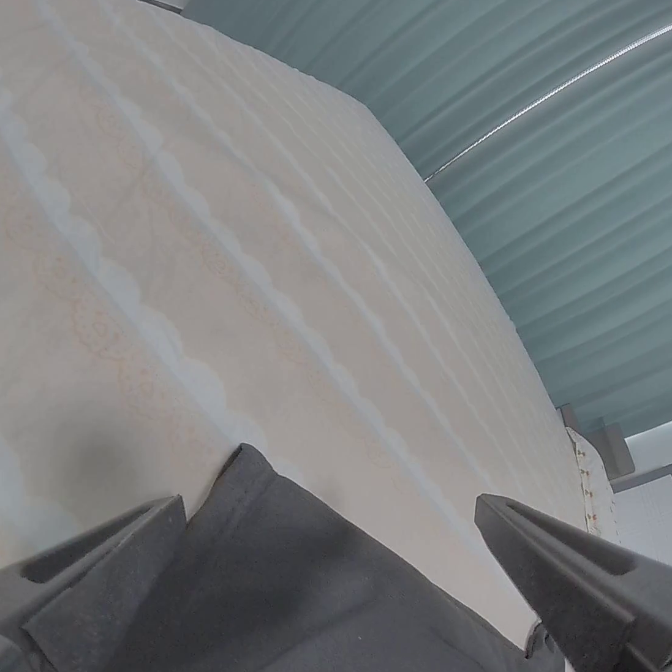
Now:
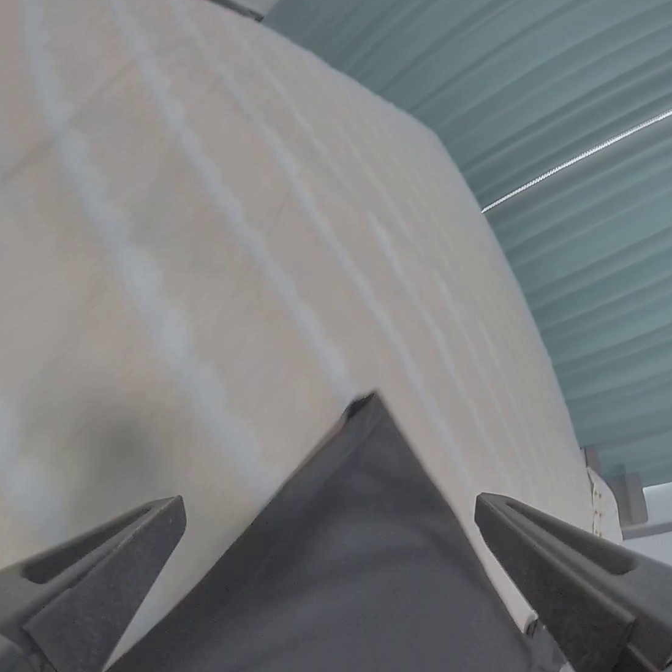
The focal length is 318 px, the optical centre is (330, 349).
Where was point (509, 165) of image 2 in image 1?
[449, 130]
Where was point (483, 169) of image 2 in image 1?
[423, 136]
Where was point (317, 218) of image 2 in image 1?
[183, 194]
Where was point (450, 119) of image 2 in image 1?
[382, 89]
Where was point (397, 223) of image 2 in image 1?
[312, 192]
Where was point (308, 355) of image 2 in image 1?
[158, 386]
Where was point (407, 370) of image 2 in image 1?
[329, 374]
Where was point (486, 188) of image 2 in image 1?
[429, 155]
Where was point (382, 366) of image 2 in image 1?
[288, 377]
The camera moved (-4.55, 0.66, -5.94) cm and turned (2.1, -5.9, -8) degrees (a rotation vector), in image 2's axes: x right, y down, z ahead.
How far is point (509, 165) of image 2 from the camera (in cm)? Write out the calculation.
Same point in image 1: (449, 130)
Lens distortion: too large to triangulate
Depth by eye ≈ 109.3 cm
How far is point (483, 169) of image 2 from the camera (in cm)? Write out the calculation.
Same point in image 1: (423, 136)
Lens distortion: too large to triangulate
Depth by eye ≈ 115.6 cm
